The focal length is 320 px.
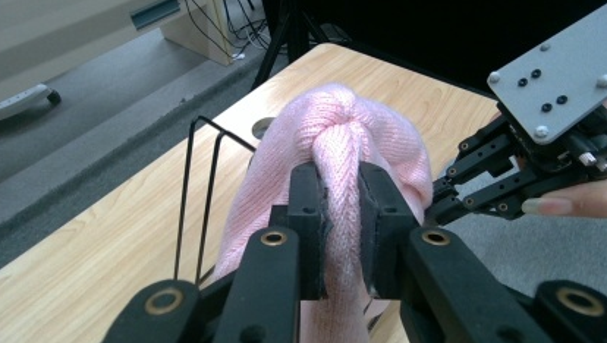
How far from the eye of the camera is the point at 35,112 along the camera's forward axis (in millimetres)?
1483

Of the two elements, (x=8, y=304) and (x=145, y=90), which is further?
(x=145, y=90)

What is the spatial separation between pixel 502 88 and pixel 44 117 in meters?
1.84

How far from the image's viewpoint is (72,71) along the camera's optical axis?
1695mm

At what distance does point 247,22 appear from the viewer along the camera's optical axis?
1963 mm

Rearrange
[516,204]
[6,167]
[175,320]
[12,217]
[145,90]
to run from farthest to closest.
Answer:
[145,90], [6,167], [12,217], [516,204], [175,320]

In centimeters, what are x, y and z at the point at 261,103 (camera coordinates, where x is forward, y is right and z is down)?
(50.3, -6.6, -10.8)

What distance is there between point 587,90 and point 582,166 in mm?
56

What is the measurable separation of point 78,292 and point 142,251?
6.9cm

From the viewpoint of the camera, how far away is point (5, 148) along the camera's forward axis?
1.34 meters

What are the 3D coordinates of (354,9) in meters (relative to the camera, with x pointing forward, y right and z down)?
(1.437, 0.230, -0.737)

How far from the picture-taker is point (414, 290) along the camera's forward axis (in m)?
0.07

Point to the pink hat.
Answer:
(345,126)

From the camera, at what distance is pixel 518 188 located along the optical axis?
21.1 centimetres

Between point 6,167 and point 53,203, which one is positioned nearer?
point 53,203

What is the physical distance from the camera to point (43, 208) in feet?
3.70

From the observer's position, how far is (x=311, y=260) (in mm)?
80

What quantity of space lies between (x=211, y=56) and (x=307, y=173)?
177.9 centimetres
